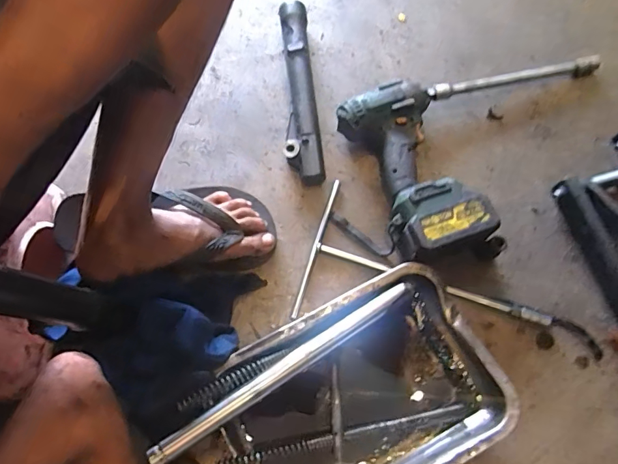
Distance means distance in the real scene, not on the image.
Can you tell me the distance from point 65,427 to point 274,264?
28.8cm

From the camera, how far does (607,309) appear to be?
567 mm

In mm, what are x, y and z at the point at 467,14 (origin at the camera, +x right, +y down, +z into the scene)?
(263, -361, 734)

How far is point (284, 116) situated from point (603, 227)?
461 millimetres

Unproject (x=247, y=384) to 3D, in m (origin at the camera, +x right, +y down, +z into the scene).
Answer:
(-0.068, 0.168, 0.488)

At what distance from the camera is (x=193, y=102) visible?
68.1cm

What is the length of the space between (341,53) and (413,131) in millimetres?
197

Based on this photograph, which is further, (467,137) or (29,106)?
(467,137)

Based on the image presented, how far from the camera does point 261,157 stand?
2.119 feet

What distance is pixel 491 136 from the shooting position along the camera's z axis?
0.646 metres

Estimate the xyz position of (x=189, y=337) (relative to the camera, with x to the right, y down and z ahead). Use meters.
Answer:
(-0.131, 0.115, 0.485)

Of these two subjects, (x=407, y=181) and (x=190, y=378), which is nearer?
(x=190, y=378)

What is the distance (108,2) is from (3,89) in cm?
7.0

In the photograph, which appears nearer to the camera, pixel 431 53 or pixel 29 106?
pixel 29 106

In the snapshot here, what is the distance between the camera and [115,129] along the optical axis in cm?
44.6

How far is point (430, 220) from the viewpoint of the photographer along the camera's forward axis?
0.523 m

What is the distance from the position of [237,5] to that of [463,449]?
2.430ft

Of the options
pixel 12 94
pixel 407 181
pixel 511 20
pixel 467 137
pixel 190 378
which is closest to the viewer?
pixel 12 94

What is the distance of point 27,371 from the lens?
0.506 meters

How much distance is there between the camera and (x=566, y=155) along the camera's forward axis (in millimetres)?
637

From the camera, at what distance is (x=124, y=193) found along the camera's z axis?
1.558 feet

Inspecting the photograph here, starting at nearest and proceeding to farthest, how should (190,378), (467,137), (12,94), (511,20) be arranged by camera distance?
(12,94) → (190,378) → (467,137) → (511,20)

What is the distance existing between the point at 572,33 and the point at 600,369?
526mm
